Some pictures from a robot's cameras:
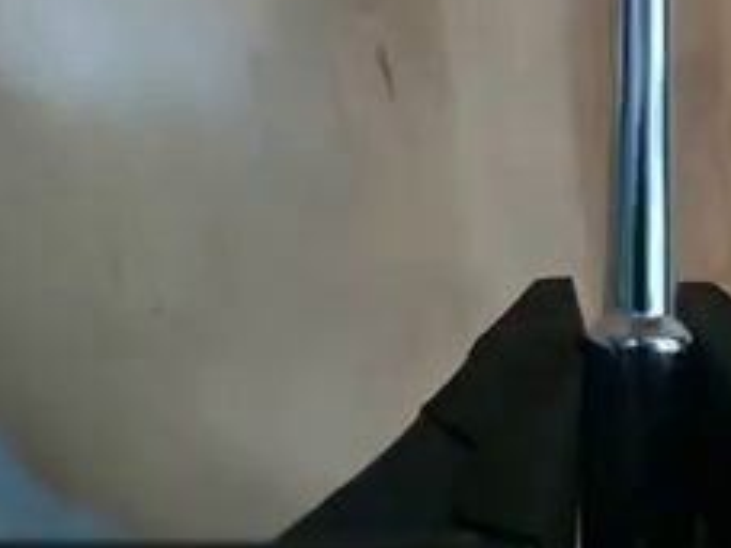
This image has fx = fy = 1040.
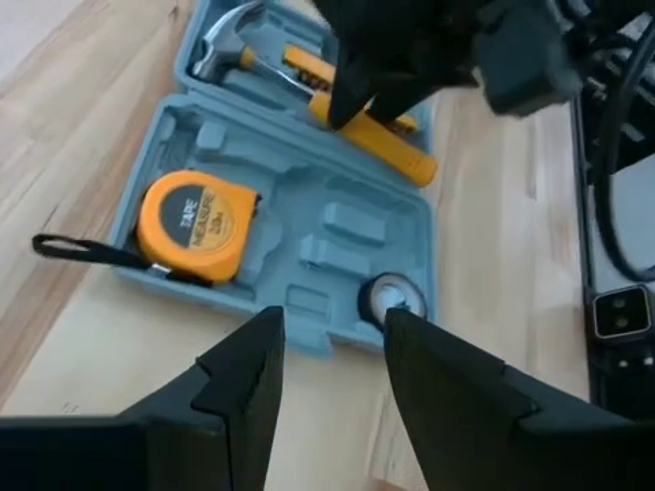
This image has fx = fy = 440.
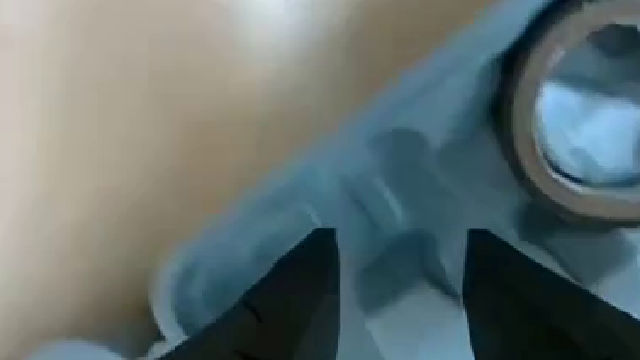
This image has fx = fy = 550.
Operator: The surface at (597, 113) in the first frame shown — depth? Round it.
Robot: 0.13m
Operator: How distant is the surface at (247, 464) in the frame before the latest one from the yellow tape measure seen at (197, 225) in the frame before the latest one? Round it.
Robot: 0.18m
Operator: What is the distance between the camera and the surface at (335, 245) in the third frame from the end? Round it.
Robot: 0.13m
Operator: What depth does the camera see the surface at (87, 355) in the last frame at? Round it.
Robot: 0.13m
